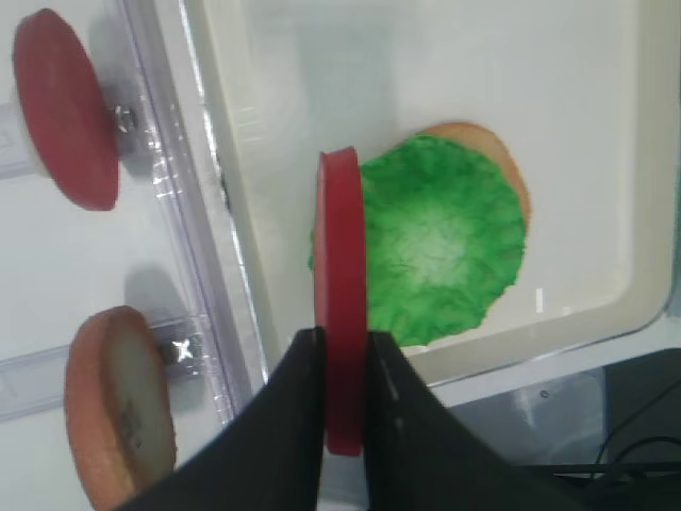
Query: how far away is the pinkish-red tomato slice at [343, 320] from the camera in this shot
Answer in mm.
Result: Maybe 105 mm.
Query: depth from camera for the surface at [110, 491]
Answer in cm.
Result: Its depth is about 20.3 cm.
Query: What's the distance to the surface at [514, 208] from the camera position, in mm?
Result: 291 mm or so.
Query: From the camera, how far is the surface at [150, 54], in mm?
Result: 254 mm.
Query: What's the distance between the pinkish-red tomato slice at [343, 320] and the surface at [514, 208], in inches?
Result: It comes to 8.3 in.
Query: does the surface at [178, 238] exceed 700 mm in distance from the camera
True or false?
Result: False
